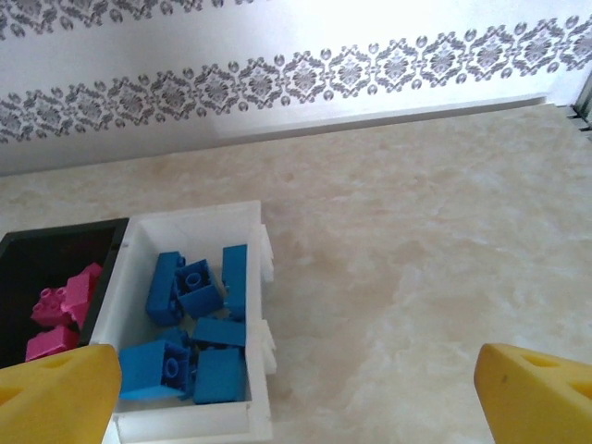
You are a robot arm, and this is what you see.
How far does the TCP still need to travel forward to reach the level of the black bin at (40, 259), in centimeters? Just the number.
23.3
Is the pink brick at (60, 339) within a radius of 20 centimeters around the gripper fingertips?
no
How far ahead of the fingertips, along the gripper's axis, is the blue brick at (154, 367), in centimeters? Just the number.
11.1
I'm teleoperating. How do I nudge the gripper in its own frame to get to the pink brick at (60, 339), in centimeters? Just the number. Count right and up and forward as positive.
[-19.9, -14.6, 16.4]
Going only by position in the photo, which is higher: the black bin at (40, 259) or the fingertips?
the black bin at (40, 259)
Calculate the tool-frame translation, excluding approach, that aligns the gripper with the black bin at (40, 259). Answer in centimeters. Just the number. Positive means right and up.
[-24.8, -10.9]
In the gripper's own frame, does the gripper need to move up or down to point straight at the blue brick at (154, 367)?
down
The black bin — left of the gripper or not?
yes
